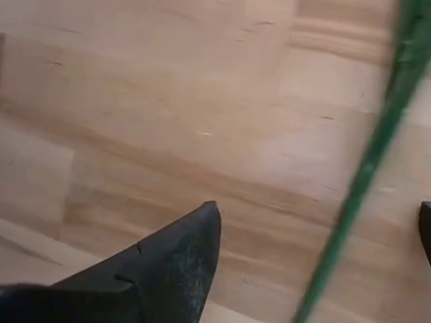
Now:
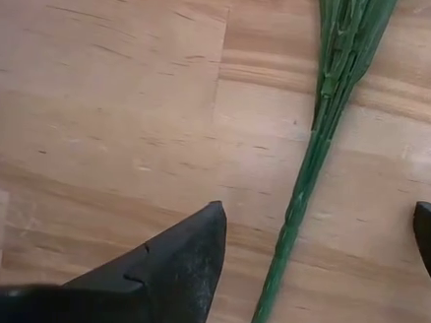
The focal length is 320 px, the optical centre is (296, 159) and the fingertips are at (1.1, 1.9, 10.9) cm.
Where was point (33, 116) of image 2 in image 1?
[102, 78]
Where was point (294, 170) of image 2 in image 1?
[360, 143]
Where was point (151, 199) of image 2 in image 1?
[211, 164]
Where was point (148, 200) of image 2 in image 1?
[208, 165]
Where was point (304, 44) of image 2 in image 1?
[380, 14]
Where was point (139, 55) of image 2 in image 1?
[208, 21]
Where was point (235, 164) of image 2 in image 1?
[299, 134]
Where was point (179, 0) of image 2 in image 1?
out of view
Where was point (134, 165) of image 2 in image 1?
[196, 130]
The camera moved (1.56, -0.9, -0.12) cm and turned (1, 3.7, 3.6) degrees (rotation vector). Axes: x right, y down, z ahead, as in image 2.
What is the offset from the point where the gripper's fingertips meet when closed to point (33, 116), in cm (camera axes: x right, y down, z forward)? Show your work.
Same point in image 1: (102, 78)
Lens distortion: small
Without the rotation = (102, 78) rotated by (-1, -3.7, -3.6) degrees = (69, 94)
Shift in x = 69 − 33 = 36 px
Pixels from centre = 69 − 296 = -227 px
Depth = (focal length × move right − pixels from centre × move ahead) ÷ shift = (320 × 1.56 − (-227) × (-0.12)) ÷ 36 = (499.2 − 27.24) ÷ 36 = 471.96 ÷ 36 = 13.1 cm
Right of the camera = (x − centre x) × depth ÷ focal length = (33 − 296) × 13.1 ÷ 320 = -10.8 cm
Down from the camera = (y − centre y) × depth ÷ focal length = (116 − 159) × 13.1 ÷ 320 = -1.8 cm
From the fingertips = (right, down, depth) − fingertips = (-10.8, -1.8, 13.1) − (1.1, 1.9, 10.9) = (-11.9, -3.7, 2.2) cm
If I closed now, would that point be between the fingertips? no
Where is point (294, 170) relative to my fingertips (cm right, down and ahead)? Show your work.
Same point in image 1: (360, 143)
Lens distortion: small
Without the rotation = (360, 143) rotated by (-1, -3.7, -3.6) degrees = (338, 145)
Shift in x = 338 − 294 = 44 px
Pixels from centre = 338 − 296 = 42 px
Depth = (focal length × move right − pixels from centre × move ahead) ÷ shift = (320 × 1.56 − 42 × (-0.12)) ÷ 44 = (499.2 − (-5.04)) ÷ 44 = 504.24 ÷ 44 = 11.5 cm
Right of the camera = (x − centre x) × depth ÷ focal length = (294 − 296) × 11.5 ÷ 320 = -0.1 cm
Down from the camera = (y − centre y) × depth ÷ focal length = (170 − 159) × 11.5 ÷ 320 = 0.4 cm
From the fingertips = (right, down, depth) − fingertips = (-0.1, 0.4, 11.5) − (1.1, 1.9, 10.9) = (-1.2, -1.5, 0.6) cm
If I closed now, would that point be between the fingertips? maybe
